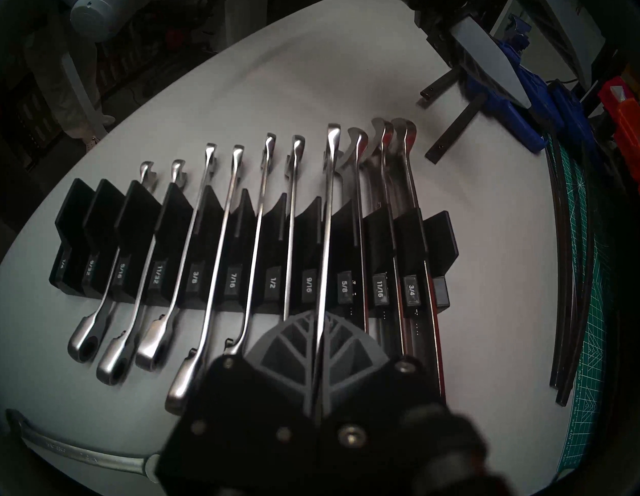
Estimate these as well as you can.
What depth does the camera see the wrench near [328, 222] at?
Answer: The scene depth at the wrench near [328, 222] is 13.1 centimeters.
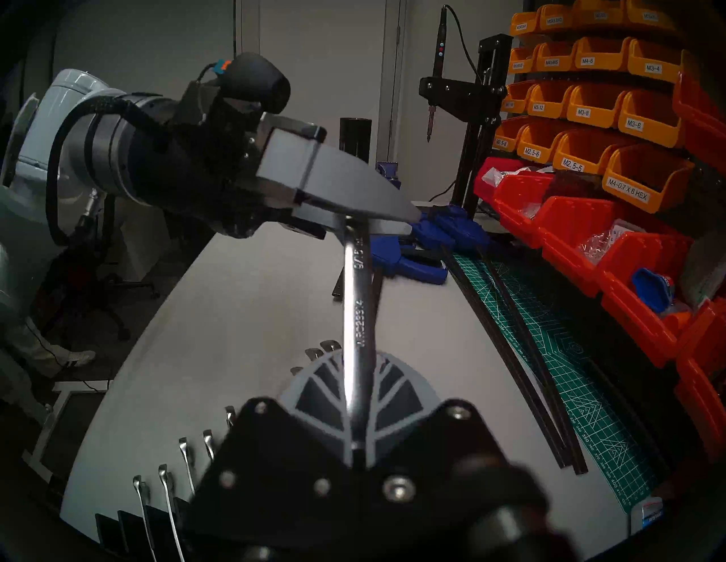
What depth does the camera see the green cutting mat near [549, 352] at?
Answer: The scene depth at the green cutting mat near [549, 352] is 29.3 centimeters.
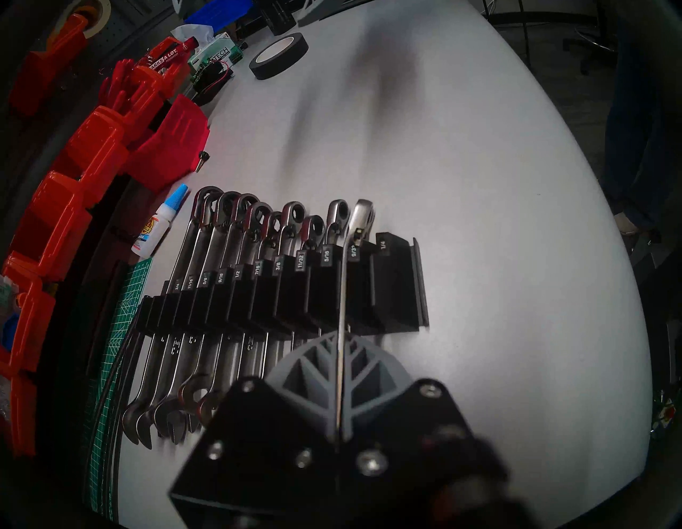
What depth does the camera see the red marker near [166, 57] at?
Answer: The scene depth at the red marker near [166, 57] is 33.0 centimeters.
